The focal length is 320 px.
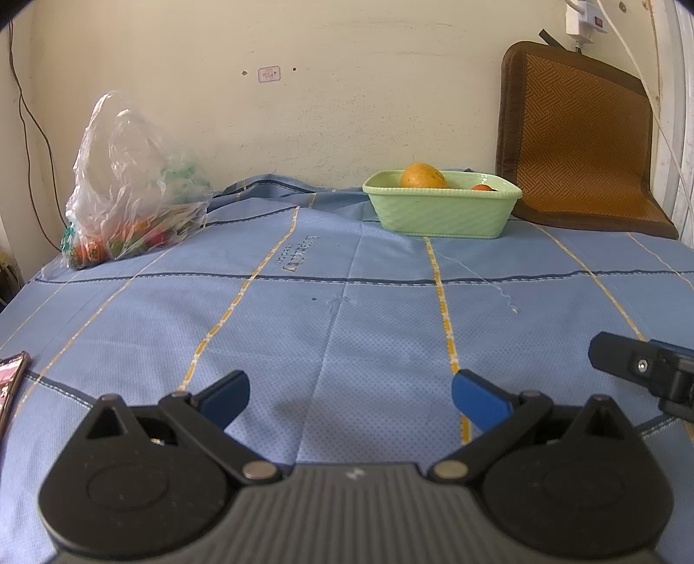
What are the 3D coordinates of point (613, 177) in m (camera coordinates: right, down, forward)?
(0.482, -0.225, 0.427)

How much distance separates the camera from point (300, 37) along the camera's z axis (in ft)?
1.172

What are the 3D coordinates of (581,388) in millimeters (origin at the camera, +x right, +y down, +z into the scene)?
(128, 51, 146)

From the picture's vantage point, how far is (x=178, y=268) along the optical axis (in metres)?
0.310

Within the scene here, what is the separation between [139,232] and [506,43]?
612 millimetres

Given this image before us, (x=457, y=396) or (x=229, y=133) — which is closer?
(x=457, y=396)

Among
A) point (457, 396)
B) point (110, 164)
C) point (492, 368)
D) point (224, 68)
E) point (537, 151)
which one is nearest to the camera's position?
point (457, 396)

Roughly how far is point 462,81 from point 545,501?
1.705ft

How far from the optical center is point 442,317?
213mm

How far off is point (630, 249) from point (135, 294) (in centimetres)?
56.8

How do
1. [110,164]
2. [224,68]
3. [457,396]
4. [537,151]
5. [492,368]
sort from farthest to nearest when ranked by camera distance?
[537,151] → [224,68] → [110,164] → [492,368] → [457,396]

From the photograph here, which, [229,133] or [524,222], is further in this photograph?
[229,133]

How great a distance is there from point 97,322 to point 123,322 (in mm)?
41

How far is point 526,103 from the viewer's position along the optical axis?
0.377 meters

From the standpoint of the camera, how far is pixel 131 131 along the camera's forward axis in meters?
0.307

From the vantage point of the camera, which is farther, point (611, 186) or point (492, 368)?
point (611, 186)

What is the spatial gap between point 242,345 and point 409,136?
1.319 feet

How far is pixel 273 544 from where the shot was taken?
0.130 ft

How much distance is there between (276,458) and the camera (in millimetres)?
134

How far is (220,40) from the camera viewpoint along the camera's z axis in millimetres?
349

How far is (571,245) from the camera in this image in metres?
0.307

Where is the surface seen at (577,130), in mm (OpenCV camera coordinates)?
(371, -282, 392)

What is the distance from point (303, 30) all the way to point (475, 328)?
1.530 feet
